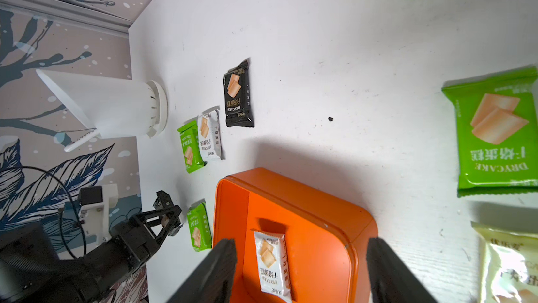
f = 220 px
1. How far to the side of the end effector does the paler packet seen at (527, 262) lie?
149 mm right.
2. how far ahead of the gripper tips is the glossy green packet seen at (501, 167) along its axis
60 mm.
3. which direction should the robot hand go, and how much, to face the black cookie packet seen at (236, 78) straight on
91 mm left, then 1 mm up.
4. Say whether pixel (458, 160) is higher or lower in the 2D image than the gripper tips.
Higher.
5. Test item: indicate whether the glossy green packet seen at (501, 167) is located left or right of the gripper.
Right.
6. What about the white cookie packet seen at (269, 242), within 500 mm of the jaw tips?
Yes.
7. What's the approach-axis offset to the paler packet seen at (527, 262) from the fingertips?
29 mm.
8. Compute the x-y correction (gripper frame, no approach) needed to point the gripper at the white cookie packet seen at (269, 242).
38 mm left, then 160 mm down.
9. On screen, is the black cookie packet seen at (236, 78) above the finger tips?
Yes.
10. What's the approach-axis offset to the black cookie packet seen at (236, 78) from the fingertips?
246 mm.
